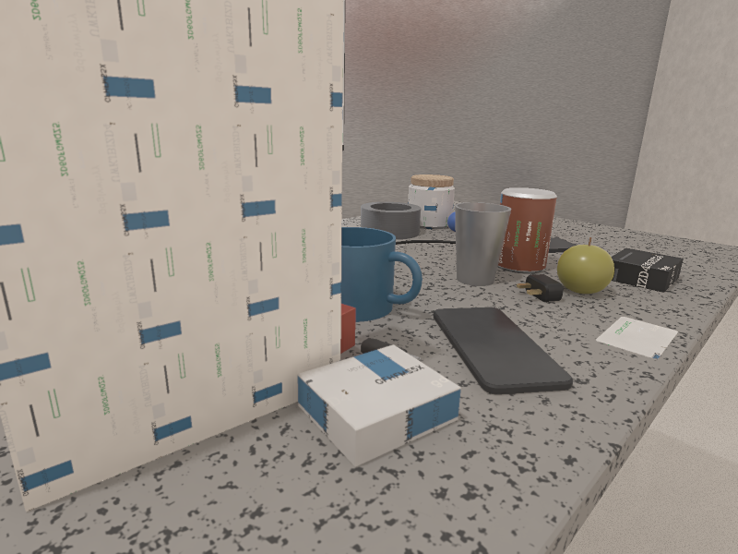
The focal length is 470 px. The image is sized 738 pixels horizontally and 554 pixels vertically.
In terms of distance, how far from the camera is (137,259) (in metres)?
0.25

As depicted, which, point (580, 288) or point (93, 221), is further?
point (580, 288)

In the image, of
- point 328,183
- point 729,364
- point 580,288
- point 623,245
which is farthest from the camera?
point 729,364

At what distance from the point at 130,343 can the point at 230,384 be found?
7.1 centimetres

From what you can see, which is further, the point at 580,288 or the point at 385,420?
the point at 580,288

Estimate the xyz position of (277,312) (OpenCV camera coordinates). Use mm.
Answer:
(-61, 24, 311)

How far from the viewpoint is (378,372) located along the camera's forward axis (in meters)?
0.33

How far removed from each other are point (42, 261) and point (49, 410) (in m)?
0.08

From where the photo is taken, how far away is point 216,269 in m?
0.28

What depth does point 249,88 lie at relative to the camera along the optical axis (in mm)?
260

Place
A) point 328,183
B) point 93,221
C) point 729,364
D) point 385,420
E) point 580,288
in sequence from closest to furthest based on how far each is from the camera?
point 93,221, point 385,420, point 328,183, point 580,288, point 729,364

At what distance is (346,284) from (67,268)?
0.27 m

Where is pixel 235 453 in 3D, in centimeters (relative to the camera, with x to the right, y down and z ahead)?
(-8.3, 11.0, 29.0)

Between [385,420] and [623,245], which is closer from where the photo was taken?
[385,420]

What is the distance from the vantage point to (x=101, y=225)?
231 millimetres

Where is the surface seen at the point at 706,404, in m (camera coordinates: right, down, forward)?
(1.194, 0.453, 1.657)

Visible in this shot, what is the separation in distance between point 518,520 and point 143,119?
0.921ft

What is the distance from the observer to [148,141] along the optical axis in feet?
0.77

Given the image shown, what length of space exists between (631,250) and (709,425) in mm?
1261

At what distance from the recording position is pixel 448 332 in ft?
1.47

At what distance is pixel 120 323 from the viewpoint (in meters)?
0.25

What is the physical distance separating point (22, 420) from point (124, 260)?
92mm

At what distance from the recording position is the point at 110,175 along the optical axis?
0.23 meters
